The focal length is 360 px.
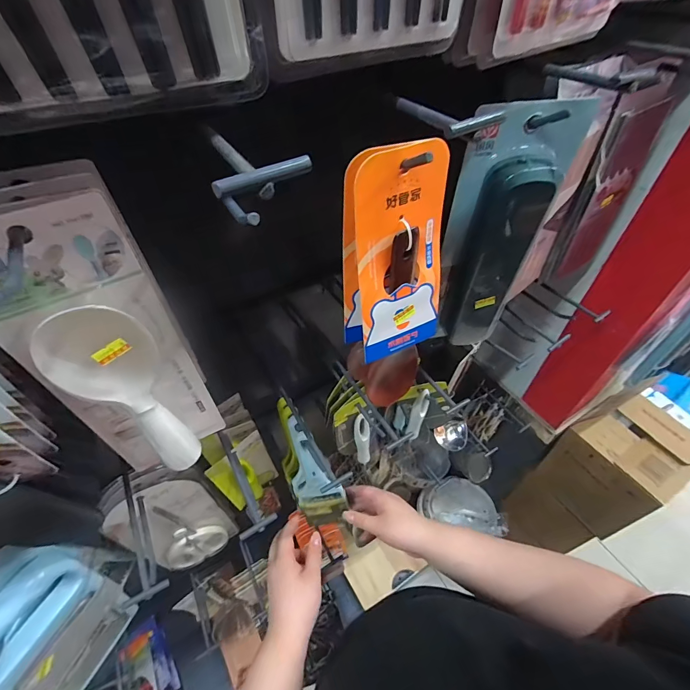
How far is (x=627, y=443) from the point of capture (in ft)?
2.649

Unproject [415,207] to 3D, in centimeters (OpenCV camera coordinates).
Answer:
(5.1, -10.0, 26.3)

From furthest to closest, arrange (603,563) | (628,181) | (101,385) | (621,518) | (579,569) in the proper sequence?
1. (603,563)
2. (621,518)
3. (628,181)
4. (579,569)
5. (101,385)

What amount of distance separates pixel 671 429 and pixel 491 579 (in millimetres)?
670

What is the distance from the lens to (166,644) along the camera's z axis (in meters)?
1.058

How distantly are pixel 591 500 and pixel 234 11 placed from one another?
3.591ft

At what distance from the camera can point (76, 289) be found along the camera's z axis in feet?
0.765

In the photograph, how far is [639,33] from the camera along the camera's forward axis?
0.390 meters

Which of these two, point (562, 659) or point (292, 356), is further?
point (292, 356)

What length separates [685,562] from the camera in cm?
127.1

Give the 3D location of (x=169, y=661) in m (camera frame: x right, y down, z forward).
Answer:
(-0.503, 0.908, 1.036)

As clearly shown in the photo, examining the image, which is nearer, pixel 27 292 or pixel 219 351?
pixel 27 292

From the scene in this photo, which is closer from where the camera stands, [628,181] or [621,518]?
[628,181]

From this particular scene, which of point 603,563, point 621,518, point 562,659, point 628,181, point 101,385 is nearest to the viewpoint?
point 101,385

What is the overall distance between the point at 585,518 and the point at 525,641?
747 millimetres

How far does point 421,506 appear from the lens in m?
1.238

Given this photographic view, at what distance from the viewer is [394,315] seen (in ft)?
1.028

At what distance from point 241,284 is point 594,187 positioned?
491 millimetres

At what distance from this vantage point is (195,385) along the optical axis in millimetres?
344

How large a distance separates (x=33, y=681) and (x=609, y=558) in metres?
1.628

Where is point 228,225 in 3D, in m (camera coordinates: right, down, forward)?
(-0.170, -0.174, 0.529)

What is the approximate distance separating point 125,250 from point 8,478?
17.3 cm

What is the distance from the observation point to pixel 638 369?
30.35 inches
